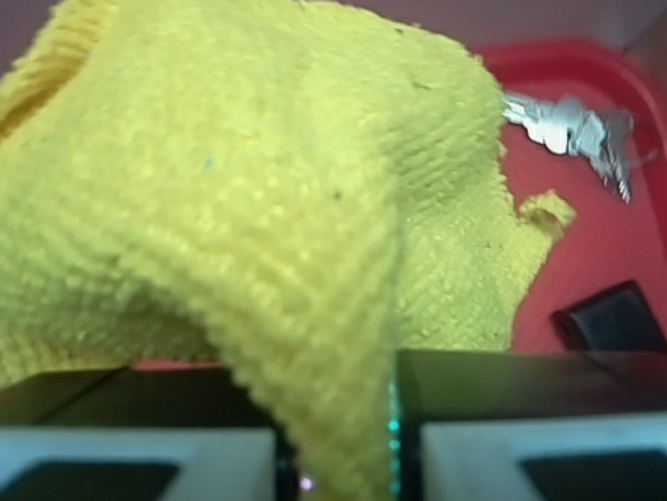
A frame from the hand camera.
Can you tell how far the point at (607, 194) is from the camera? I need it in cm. About 28 centimetres
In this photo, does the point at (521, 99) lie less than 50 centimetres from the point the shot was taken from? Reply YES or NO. YES
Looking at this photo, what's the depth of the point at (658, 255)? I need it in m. About 0.28 metres
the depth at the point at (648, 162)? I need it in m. About 0.28 metres
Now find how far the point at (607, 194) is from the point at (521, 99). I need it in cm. About 7 centimetres
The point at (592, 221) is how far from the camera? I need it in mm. About 283 millimetres
